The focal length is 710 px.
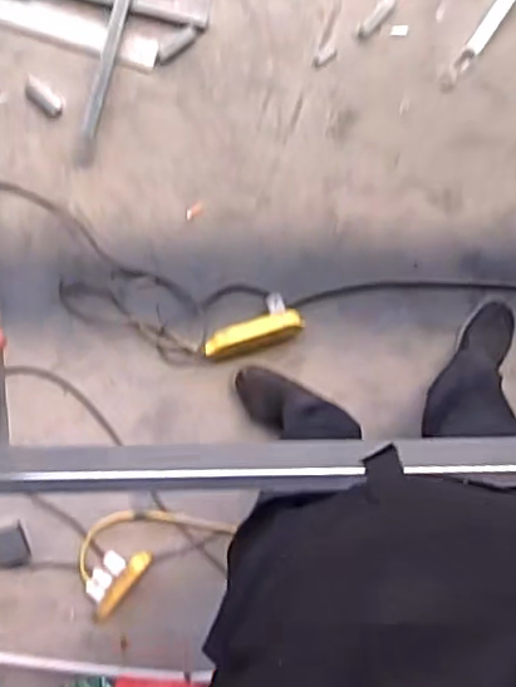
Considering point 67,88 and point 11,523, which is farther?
point 11,523

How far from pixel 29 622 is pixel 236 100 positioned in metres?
1.123

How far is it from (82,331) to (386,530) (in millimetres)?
1043

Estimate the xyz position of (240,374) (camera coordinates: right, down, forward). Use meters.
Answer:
(-0.035, 0.061, 1.401)

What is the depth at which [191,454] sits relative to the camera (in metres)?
1.427

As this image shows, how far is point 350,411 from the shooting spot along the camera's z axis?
1394 mm

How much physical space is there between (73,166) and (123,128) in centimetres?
12.0

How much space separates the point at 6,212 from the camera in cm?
135.7

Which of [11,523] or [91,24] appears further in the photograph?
[11,523]

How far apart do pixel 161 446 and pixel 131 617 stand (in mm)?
373

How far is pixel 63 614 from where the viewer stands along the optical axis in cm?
146.3

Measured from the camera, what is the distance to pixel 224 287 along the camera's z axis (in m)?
1.395

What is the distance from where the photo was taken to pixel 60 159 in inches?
53.09

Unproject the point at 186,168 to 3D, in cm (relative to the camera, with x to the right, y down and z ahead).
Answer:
(-13.8, -33.8, 136.4)

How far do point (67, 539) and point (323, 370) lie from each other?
24.93 inches

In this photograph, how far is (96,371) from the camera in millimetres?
1423

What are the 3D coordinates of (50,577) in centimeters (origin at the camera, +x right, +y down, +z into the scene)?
(-42.7, 48.3, 146.7)

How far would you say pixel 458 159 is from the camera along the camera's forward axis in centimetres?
138.4

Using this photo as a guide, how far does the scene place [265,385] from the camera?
138.7 centimetres

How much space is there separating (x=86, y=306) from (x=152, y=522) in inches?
18.35
